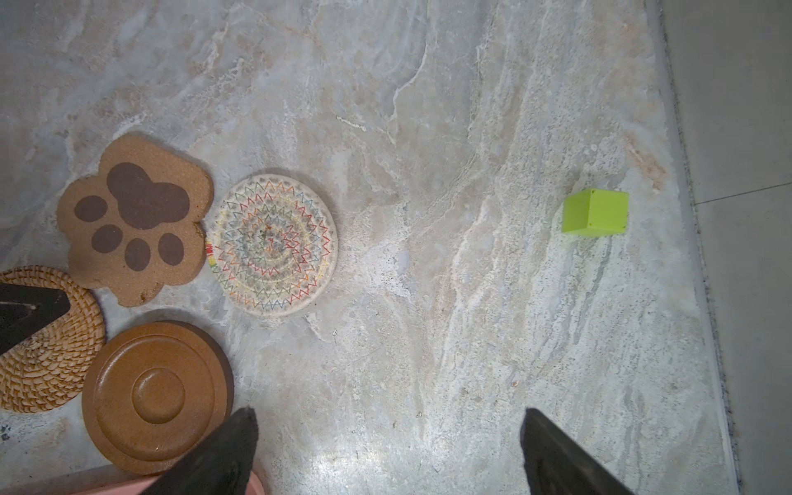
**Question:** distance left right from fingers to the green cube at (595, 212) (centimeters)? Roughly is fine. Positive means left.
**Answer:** -16

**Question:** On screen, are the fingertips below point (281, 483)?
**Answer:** no

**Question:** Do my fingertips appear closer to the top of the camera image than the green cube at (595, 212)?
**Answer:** no

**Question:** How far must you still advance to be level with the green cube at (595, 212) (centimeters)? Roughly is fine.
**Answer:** 15

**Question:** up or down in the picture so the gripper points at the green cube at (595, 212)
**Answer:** up

